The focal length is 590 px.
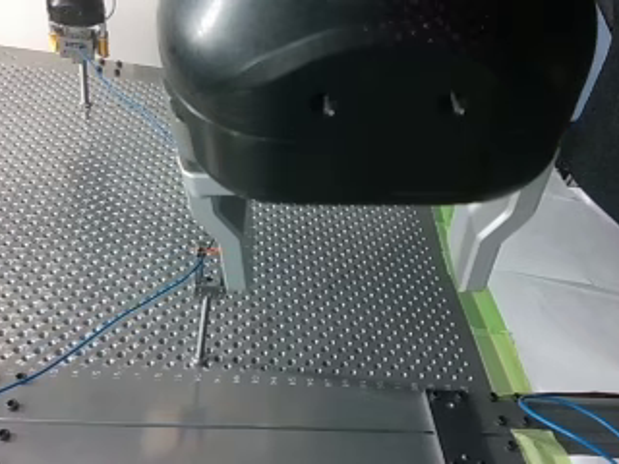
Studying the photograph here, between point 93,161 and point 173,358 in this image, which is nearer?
point 173,358

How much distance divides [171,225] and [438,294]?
0.363 metres

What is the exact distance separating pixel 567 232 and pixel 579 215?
0.068 metres

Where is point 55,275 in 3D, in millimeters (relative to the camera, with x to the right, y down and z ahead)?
(-290, 50, 672)

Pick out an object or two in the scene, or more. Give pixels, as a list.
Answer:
- clip (206, 256)
- cable (126, 310)

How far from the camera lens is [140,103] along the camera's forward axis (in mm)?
975

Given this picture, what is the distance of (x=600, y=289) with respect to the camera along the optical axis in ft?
2.797

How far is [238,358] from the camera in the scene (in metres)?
0.633

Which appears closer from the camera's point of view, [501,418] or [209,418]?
[209,418]

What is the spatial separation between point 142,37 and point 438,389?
2.676 feet

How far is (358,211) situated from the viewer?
2.867ft

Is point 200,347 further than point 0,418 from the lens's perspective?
Yes

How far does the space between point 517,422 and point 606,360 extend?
18.5 cm

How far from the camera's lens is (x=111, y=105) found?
0.956 m

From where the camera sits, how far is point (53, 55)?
1038mm

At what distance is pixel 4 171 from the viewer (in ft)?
2.583

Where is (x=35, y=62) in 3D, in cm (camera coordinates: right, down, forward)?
(-46.2, -28.6, 100.8)

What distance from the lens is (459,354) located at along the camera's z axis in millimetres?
700
